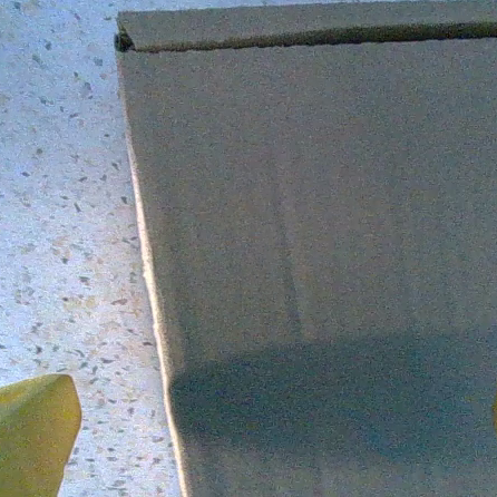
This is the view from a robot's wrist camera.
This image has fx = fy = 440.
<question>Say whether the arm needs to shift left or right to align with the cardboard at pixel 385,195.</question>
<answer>Right.</answer>
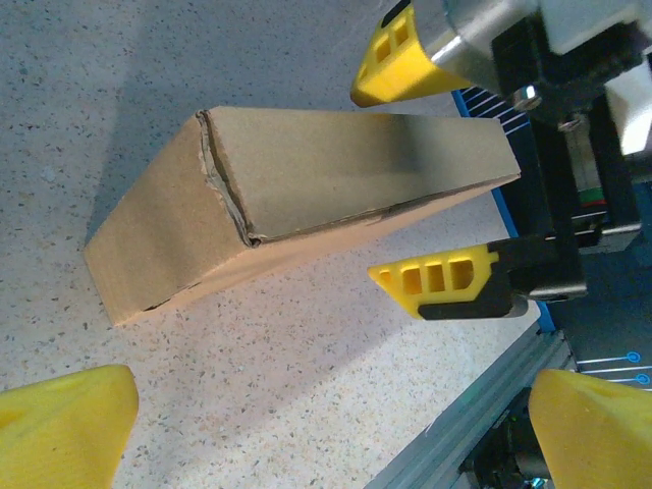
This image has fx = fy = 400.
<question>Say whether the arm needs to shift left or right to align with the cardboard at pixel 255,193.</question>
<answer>Left.</answer>
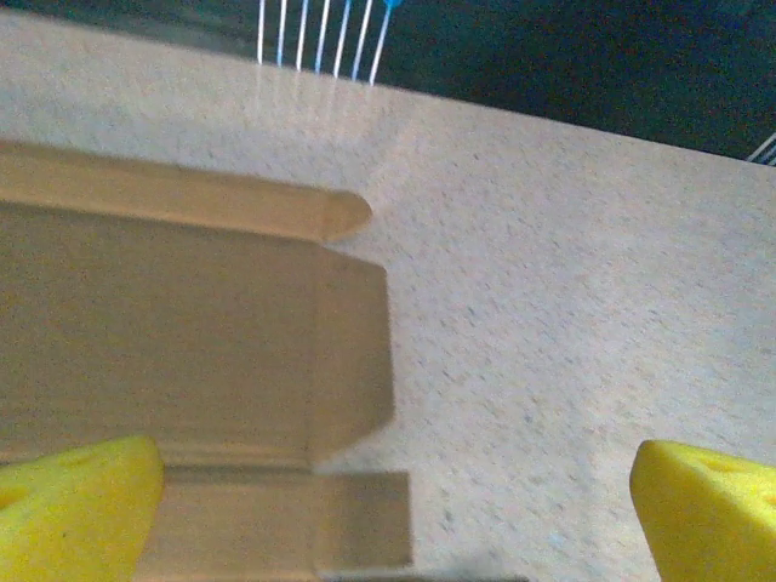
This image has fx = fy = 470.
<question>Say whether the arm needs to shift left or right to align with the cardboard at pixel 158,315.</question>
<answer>Left.</answer>
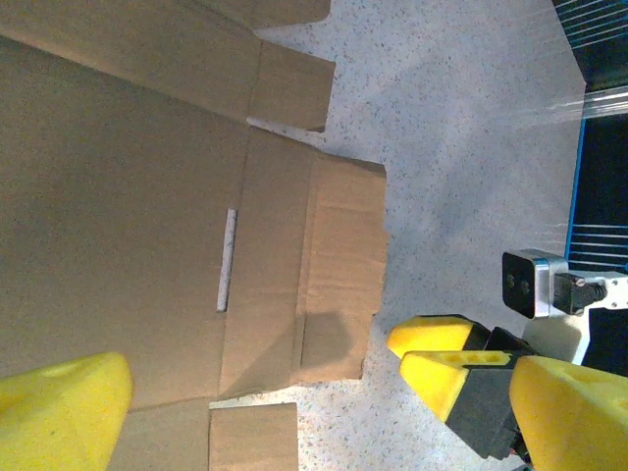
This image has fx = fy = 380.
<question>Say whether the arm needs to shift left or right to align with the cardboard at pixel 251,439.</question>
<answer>Left.</answer>
